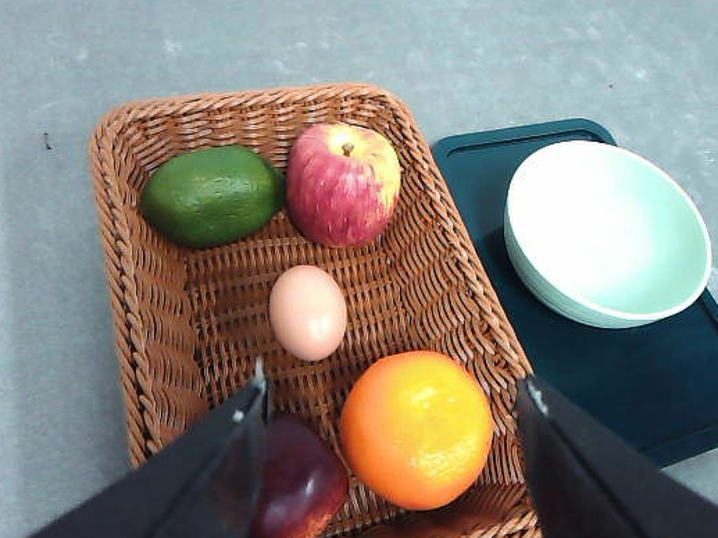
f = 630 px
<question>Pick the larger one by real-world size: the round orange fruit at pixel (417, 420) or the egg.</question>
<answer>The round orange fruit.</answer>
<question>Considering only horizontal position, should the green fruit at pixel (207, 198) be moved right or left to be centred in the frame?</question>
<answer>Right.</answer>
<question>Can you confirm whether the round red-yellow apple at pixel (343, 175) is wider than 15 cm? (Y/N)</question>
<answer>N.</answer>
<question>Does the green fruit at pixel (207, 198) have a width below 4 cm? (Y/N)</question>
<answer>N.</answer>
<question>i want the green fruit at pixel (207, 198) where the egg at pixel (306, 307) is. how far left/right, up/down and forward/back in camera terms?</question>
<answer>5.8 cm right, 6.1 cm down, 1.2 cm back.</answer>
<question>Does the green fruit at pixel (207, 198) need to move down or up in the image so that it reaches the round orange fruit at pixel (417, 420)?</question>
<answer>Down.</answer>
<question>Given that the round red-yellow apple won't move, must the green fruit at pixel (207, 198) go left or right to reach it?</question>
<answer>Right.</answer>
